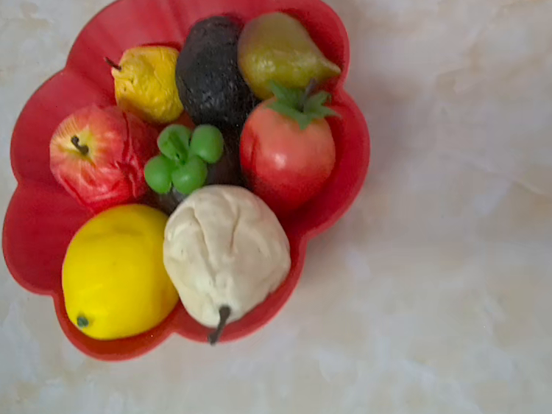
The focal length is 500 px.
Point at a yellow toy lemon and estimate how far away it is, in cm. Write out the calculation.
Location: (118, 292)
Edge pixels: (108, 209), (126, 337)
Size in pixels = √((126 − 108)² + (337 − 209)²) = 129 px
Actual size ≈ 7.0 cm
Distance = focal length × actual size ÷ size in pixels = 500 × 7.0 ÷ 129 = 27.1 cm
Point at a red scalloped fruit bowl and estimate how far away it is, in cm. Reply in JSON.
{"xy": [148, 19], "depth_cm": 36.5}
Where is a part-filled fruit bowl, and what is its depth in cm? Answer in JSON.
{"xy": [232, 160], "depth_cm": 30.8}
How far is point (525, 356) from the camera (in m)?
0.264
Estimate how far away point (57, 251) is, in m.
0.333
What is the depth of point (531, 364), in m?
0.262
